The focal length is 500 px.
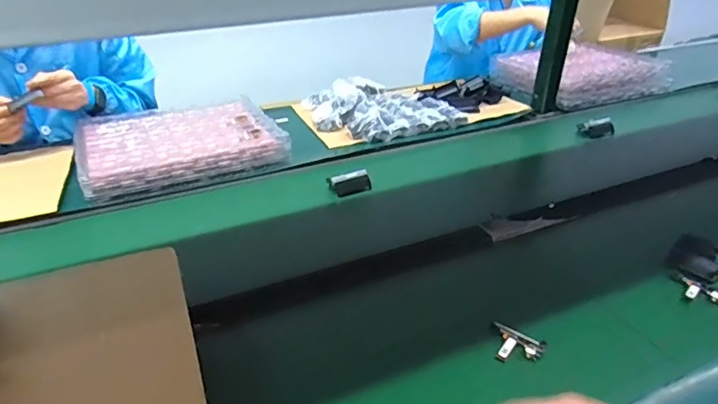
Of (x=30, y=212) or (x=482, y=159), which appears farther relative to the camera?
(x=482, y=159)

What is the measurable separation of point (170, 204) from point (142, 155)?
0.105m

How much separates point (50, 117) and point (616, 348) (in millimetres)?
1180

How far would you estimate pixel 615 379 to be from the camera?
2.115 feet

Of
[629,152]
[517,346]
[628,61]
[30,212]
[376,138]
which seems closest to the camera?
[517,346]

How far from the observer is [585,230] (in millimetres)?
885

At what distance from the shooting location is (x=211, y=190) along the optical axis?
0.917 metres

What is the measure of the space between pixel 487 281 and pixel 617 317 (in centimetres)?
19.6

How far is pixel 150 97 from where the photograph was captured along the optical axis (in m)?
1.216

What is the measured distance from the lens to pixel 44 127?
3.636 feet

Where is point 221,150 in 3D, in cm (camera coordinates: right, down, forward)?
(-25.3, -9.5, 92.2)

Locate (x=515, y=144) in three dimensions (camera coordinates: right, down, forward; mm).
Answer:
(350, -130, 1143)

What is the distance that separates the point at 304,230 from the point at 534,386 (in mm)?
433

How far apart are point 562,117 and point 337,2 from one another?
1.113m

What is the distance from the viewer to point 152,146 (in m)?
0.923

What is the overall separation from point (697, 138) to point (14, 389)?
140.8 centimetres

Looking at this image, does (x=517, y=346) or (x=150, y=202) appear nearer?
(x=517, y=346)

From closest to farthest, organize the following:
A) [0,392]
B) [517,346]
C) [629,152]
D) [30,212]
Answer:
[0,392] → [517,346] → [30,212] → [629,152]

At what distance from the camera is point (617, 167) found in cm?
123.3

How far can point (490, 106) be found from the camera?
1209mm

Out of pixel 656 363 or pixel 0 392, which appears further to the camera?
pixel 656 363

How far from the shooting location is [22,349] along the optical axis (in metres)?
0.494

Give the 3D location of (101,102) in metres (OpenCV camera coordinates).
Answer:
(-0.562, -0.216, 1.091)
